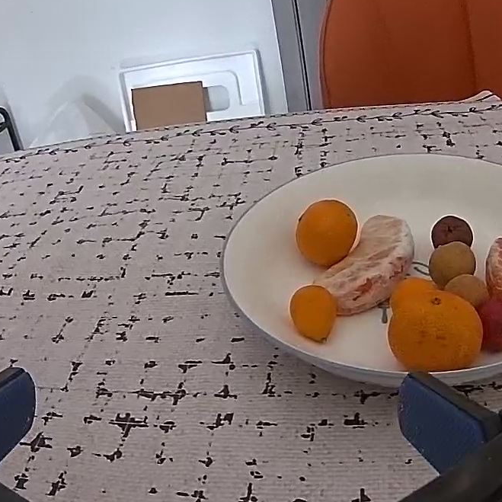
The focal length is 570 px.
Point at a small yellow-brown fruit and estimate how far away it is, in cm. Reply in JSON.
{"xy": [453, 258], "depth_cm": 27.6}
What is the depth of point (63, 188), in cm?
51.6
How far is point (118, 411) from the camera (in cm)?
26.8
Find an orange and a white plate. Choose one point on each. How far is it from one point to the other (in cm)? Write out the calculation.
Orange: pixel (326, 234), depth ≈ 31.5 cm
White plate: pixel (500, 199), depth ≈ 31.7 cm
Gap across the image ≈ 11.4 cm
Depth gap = 31.7 - 31.5 = 0.2 cm
Total distance = sqrt(gap across the image^2 + depth gap^2) = sqrt(11.4^2 + 0.2^2) = 11.4 cm
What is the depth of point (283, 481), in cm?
21.6
